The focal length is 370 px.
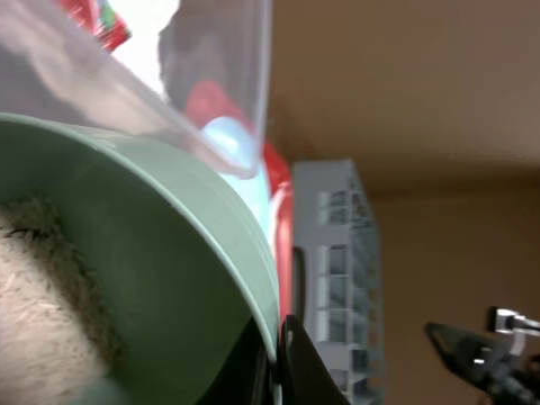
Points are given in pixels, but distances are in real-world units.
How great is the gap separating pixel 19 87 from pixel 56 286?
12.9 cm

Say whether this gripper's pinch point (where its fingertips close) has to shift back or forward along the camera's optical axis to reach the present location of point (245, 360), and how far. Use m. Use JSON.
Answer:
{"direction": "back", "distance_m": 0.027}

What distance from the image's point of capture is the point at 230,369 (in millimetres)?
65

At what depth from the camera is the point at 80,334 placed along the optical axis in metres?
0.135

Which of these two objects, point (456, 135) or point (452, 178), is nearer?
point (456, 135)

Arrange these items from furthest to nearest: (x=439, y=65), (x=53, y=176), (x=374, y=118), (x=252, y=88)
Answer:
(x=374, y=118) → (x=439, y=65) → (x=252, y=88) → (x=53, y=176)

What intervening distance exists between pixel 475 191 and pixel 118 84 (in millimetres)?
1072

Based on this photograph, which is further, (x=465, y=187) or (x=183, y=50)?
(x=465, y=187)

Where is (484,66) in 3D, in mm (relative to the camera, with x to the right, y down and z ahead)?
(342, -216, 570)

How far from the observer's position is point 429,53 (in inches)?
21.52

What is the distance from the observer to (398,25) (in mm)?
500

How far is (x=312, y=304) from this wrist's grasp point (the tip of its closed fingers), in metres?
0.495

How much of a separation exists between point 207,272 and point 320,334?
18.65 inches

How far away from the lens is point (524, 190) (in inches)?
40.61

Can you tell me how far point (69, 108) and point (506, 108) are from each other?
0.733 metres

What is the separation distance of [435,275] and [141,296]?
1076 millimetres

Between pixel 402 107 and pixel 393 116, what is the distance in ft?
0.101

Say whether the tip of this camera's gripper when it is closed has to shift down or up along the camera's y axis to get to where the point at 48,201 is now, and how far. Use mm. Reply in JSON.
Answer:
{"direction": "up", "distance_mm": 34}

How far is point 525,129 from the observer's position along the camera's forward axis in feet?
2.416

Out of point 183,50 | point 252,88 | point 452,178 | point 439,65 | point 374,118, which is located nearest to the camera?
point 252,88

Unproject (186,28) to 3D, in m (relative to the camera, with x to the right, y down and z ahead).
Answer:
(-0.072, -0.150, 0.315)

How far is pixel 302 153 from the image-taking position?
0.730m

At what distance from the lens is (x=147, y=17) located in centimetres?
28.2

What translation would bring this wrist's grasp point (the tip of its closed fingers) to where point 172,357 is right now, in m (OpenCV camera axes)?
(-0.040, 0.027, 0.050)

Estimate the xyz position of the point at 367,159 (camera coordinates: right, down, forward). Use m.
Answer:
(0.236, -0.105, 0.878)

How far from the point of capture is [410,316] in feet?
3.458
